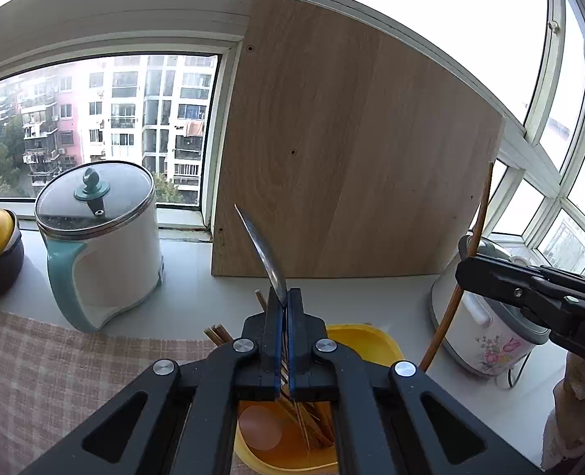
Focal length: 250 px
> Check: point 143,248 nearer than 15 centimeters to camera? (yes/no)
no
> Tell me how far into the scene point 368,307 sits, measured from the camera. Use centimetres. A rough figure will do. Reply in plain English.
From where the picture was taken, point 368,307 is about 42 centimeters away.
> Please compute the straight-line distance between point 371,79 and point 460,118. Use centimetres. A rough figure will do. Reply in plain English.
Taking depth into account, point 371,79 and point 460,118 are 20 centimeters apart.
